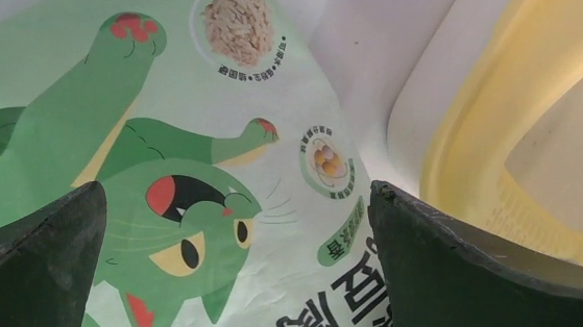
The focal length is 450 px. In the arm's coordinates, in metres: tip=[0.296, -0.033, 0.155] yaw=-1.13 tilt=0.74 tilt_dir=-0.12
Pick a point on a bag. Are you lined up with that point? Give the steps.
Bag: pixel (145, 87)
Where the gripper would land if lowered vertically: (179, 146)
Error right in the picture ≈ -0.010 m
Error up in the picture ≈ 0.026 m
Picture right, in the arm's axes = (cos(yaw), sin(yaw)) = (cos(-1.13), sin(-1.13)) = (0.427, -0.904)
Picture up, in the arm's axes = (-sin(yaw), cos(yaw)) = (0.904, 0.427)
Move = error right * picture right + error up * picture up = -0.010 * (0.427, -0.904) + 0.026 * (0.904, 0.427) = (0.019, 0.020) m
New position = tip + move = (0.296, -0.033) + (0.019, 0.020) = (0.315, -0.013) m
Distance to move = sqrt(0.019^2 + 0.020^2) = 0.028 m
Lined up (within 0.02 m)? 0.028 >= 0.02, so no
